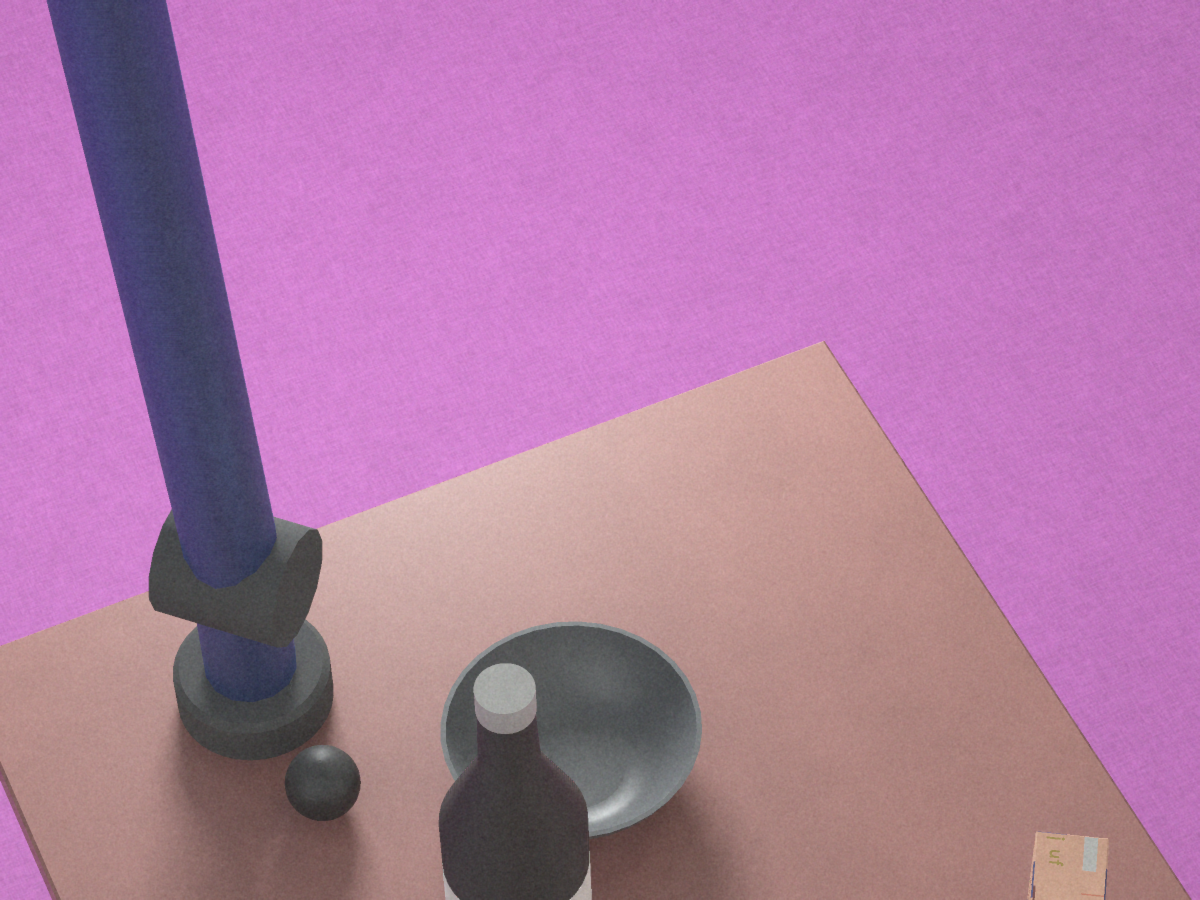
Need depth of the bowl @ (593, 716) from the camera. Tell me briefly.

Approximately 2.19m.

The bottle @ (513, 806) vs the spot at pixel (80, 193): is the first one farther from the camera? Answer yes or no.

no

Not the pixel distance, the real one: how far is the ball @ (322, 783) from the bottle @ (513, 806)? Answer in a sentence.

They're about 0.26m apart.

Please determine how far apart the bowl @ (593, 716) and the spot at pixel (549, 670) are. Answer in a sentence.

That's roughly 0.04m.

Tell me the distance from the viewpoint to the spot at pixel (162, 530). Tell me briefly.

2.09m or so.

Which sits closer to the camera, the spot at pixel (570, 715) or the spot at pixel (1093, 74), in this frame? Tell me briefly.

The spot at pixel (570, 715).

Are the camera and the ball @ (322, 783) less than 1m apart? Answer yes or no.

no

